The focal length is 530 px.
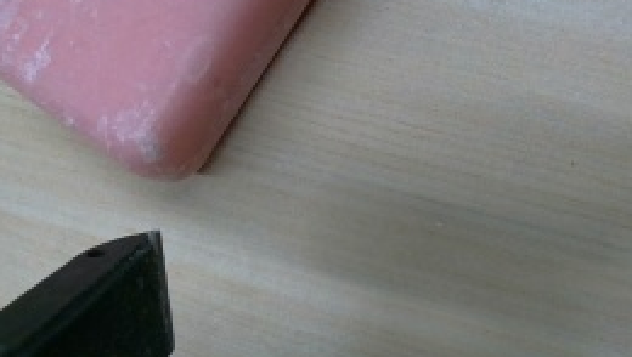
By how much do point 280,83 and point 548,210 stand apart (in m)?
0.075

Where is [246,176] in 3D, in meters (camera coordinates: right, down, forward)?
(-0.018, 0.000, 0.143)

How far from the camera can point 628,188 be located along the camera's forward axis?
11.9cm

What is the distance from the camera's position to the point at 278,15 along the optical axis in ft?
0.401

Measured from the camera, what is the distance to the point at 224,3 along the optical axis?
11.4 centimetres

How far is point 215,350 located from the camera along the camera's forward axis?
14.2cm

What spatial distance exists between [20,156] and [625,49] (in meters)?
0.163

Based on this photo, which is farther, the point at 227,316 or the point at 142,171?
the point at 227,316

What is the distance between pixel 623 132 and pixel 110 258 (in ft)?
0.371

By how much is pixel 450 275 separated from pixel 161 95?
7.8 centimetres

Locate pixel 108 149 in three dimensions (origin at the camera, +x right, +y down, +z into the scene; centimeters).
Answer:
(-4.4, -0.6, 12.1)

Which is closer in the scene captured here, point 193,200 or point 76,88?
point 76,88

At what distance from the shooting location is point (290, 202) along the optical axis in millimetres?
139

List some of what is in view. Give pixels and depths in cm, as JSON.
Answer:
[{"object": "soap bar", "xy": [156, 35], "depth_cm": 11.7}]

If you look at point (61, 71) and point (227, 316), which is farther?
point (227, 316)

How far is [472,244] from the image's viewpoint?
12.7cm

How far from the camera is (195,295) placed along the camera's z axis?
14.4 cm

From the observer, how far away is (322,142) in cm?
13.8
